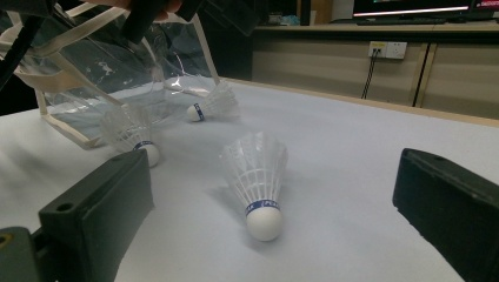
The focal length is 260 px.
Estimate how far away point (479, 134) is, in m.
0.32
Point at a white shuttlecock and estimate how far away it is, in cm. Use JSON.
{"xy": [259, 181], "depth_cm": 19.4}
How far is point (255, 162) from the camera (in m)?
0.20
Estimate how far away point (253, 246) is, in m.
0.18
